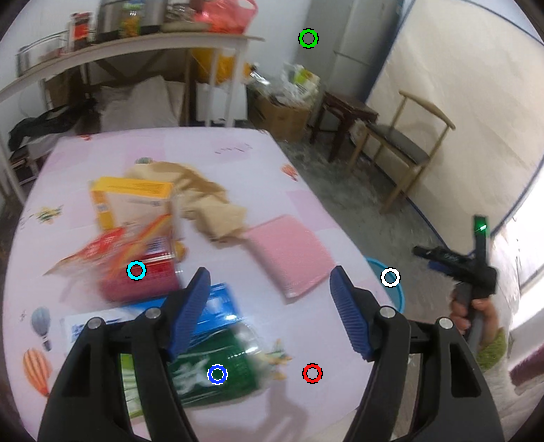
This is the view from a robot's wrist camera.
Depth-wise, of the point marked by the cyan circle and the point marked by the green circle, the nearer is the point marked by the cyan circle.
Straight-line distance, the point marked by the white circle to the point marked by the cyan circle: 27.7 in.
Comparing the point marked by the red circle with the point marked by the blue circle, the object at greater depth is the point marked by the red circle.
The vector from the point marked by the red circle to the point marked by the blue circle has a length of 4.8 in.
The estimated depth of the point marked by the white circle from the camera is 24.6 in.
